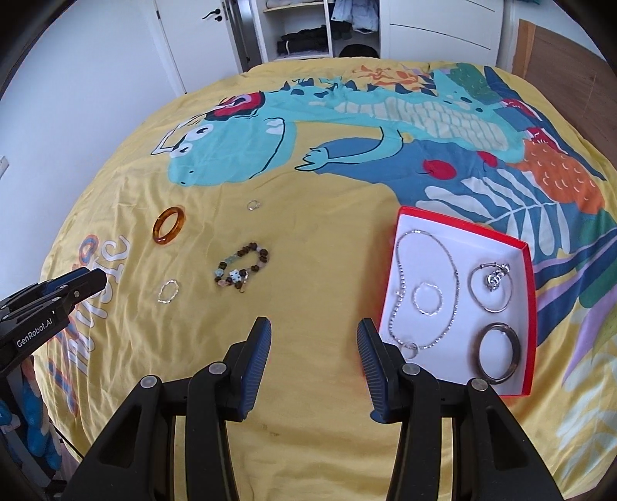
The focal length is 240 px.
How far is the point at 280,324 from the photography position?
0.867ft

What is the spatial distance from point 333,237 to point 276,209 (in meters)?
0.101

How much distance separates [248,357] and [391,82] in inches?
33.02

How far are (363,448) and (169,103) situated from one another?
1405mm

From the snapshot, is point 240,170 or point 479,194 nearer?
point 479,194

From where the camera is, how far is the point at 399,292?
0.263 meters

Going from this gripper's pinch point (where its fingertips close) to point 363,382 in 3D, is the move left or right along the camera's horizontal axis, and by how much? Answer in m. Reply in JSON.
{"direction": "right", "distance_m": 0.050}

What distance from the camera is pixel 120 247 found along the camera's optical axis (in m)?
0.352

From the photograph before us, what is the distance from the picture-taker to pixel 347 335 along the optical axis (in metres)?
0.248

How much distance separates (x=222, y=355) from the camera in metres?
0.250

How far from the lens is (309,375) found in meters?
0.232

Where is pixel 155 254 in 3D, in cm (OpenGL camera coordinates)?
(-27.1, 1.4, -34.2)

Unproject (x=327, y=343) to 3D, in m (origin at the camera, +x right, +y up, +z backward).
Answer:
(0.015, -0.088, -0.246)

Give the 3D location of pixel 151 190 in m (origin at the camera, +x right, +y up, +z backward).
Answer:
(-0.362, 0.161, -0.423)

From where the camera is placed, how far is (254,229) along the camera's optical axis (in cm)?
33.6

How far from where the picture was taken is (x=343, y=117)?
0.453m

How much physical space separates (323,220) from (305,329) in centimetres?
15.0

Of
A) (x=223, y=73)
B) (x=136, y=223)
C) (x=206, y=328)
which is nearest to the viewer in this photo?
(x=206, y=328)

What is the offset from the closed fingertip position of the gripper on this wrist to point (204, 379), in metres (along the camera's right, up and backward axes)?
(-0.038, -0.003, 0.062)

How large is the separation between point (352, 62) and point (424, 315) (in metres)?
1.022

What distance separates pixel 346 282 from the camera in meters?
0.277

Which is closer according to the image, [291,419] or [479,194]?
[291,419]

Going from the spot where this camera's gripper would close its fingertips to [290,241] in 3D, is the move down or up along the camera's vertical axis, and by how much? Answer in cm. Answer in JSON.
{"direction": "up", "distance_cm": 6.4}

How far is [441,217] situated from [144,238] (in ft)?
1.600

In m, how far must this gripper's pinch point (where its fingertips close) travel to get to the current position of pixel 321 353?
0.128

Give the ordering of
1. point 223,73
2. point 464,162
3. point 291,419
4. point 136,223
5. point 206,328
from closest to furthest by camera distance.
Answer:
point 291,419, point 206,328, point 464,162, point 136,223, point 223,73

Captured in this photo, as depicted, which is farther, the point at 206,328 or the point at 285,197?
the point at 285,197
